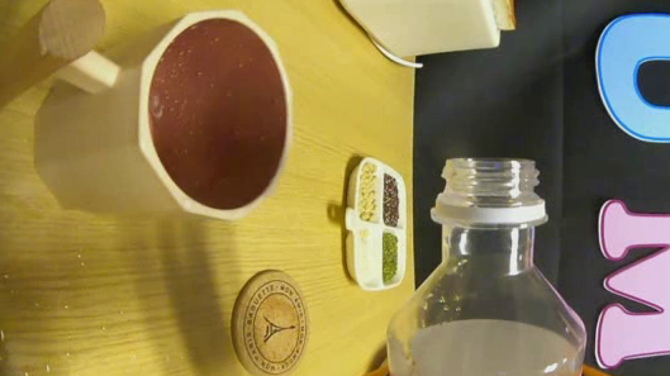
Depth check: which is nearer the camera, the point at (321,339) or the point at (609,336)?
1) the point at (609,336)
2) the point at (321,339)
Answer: 2) the point at (321,339)
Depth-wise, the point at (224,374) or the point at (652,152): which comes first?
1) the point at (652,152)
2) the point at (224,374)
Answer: 2) the point at (224,374)
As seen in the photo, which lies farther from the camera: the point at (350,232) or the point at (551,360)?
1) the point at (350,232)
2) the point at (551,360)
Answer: 1) the point at (350,232)
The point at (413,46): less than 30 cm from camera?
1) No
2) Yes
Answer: 1) No
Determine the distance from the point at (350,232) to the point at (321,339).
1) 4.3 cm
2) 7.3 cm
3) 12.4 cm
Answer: 3) 12.4 cm
